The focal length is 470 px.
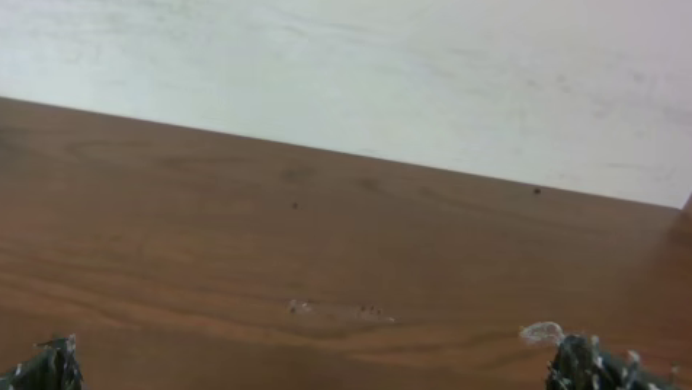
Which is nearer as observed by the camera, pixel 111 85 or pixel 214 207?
pixel 214 207

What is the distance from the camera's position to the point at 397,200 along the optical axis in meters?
0.546

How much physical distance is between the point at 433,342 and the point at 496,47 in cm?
37.2

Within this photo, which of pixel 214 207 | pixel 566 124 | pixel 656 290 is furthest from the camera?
pixel 566 124

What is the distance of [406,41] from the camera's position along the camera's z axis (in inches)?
22.06

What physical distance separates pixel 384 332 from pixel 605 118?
448 millimetres

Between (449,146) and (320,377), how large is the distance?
15.85 inches

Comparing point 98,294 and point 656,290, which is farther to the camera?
point 656,290

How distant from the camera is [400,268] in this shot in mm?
431

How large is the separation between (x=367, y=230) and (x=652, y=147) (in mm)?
424

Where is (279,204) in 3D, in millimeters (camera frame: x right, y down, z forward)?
(-69, 10, 482)

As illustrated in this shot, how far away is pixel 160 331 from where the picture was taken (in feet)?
0.995

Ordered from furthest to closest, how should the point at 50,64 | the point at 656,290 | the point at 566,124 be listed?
1. the point at 566,124
2. the point at 50,64
3. the point at 656,290

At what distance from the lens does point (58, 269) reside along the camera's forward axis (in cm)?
32.9

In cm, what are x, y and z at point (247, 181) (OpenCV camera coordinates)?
(-10.8, -1.5, 51.1)

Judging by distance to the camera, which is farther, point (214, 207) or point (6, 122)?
point (6, 122)

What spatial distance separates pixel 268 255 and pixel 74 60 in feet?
1.182

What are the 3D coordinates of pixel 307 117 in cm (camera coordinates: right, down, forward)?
(-5.0, -9.7, 59.6)

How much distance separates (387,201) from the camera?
54.1 centimetres

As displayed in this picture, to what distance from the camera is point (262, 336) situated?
320mm

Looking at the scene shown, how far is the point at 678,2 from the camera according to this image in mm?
566

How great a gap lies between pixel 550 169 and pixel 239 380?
20.48 inches

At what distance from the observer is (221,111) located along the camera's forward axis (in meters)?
0.584
